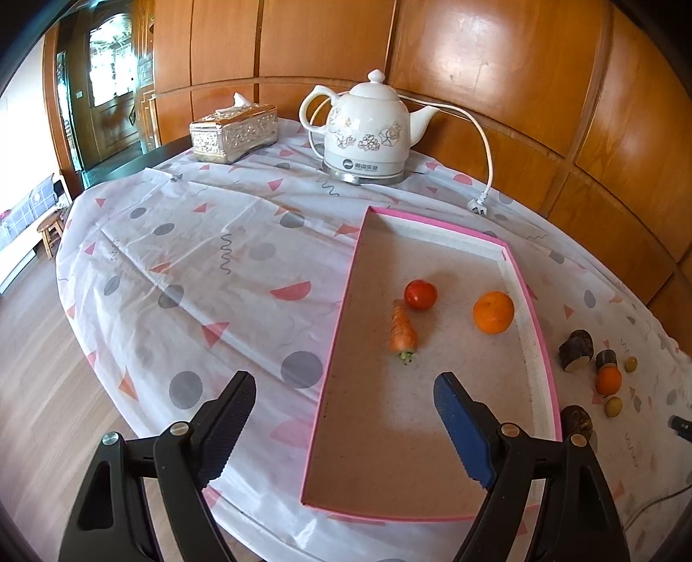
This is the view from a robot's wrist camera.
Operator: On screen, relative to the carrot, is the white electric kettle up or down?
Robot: up
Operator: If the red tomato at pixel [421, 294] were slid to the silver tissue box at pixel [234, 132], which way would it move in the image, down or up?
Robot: up
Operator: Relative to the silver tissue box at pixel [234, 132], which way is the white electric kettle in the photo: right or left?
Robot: right
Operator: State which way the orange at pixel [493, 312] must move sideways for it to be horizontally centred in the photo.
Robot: left
